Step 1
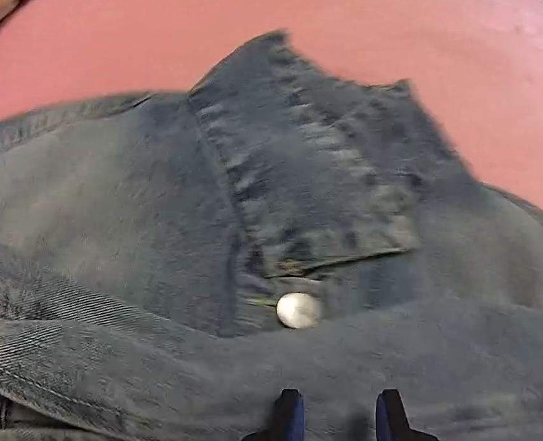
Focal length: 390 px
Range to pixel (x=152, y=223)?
6.7 inches.

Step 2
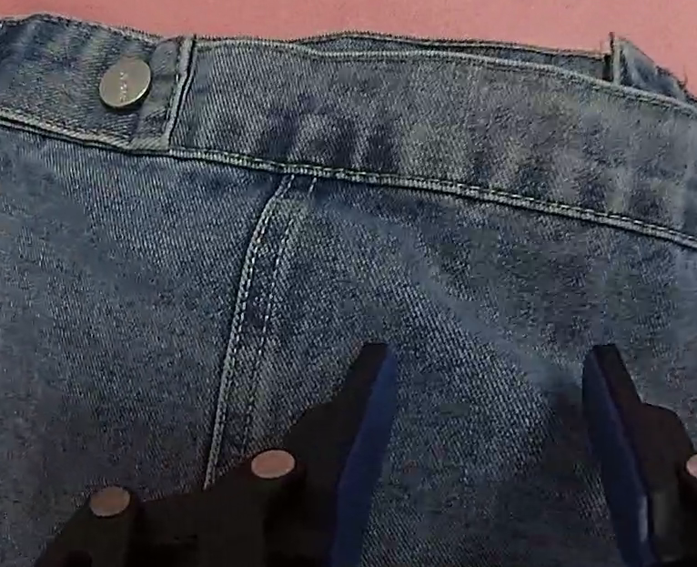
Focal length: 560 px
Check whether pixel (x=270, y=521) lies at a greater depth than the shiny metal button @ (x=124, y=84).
No.

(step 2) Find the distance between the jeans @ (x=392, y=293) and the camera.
5.7 inches.

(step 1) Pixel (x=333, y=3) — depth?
14.5 inches.

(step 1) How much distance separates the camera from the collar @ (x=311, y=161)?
7.8 inches.

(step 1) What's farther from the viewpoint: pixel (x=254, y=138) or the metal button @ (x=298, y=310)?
Pixel (x=254, y=138).

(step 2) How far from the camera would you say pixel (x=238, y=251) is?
5.9 inches.

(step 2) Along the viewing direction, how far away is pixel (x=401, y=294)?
5.7 inches.

